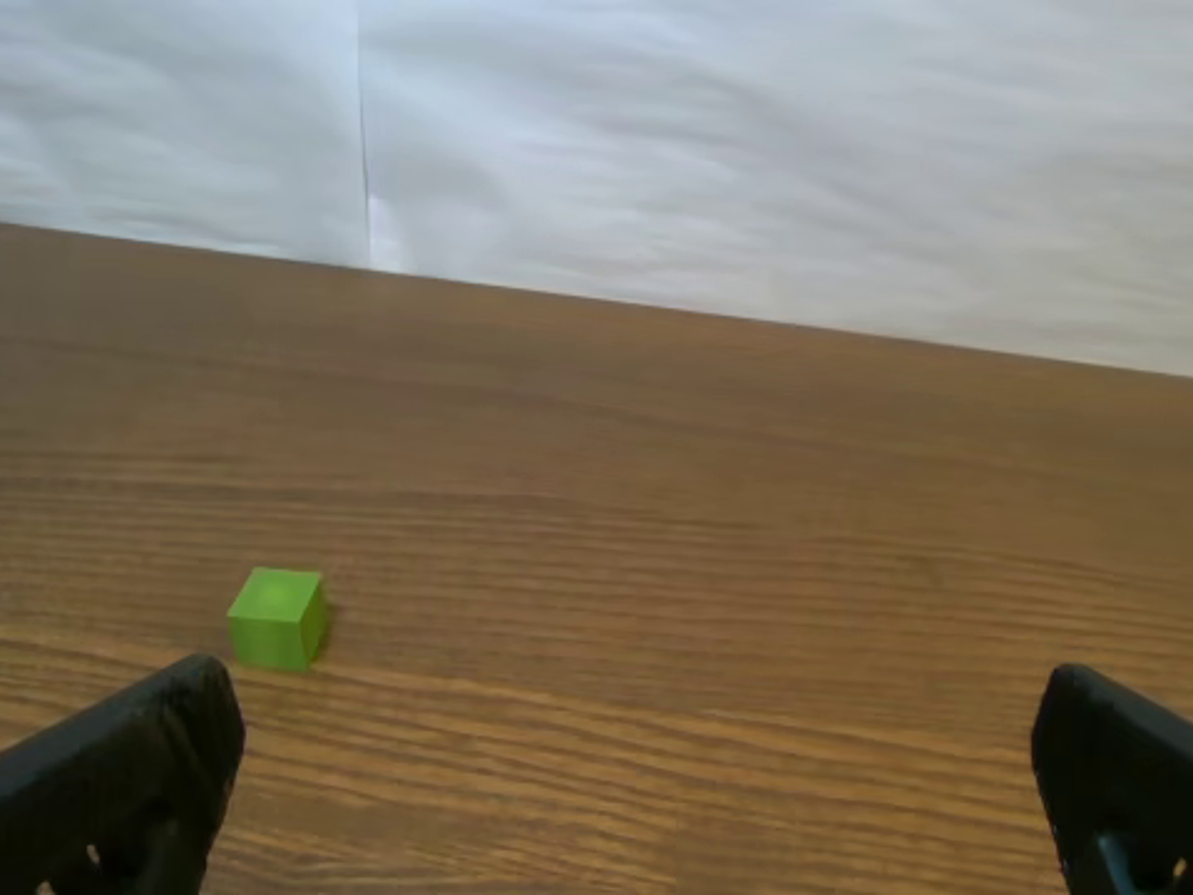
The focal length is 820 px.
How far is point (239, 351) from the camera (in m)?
0.507
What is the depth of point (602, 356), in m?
0.554
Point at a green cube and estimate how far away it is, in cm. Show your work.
Pixel: (279, 607)
Opposite edges: (273, 668), (283, 569)
Size in pixels = √((283 − 273)² + (668 − 569)²) = 100 px
Actual size ≈ 3.7 cm
Distance = focal length × actual size / size in pixels = 820 × 3.7 / 100 = 30.3 cm
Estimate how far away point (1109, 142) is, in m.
0.551
